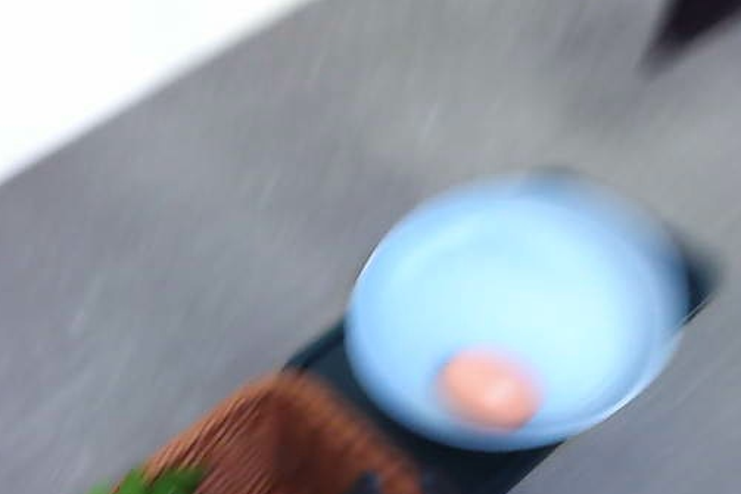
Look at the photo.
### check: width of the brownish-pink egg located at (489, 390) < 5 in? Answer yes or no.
Yes.

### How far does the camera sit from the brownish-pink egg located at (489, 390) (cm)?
38.6 cm.

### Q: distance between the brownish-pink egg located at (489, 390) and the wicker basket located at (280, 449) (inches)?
5.0 in.

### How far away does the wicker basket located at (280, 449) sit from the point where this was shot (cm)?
39.6 cm.

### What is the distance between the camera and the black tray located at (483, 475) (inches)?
15.4 in.

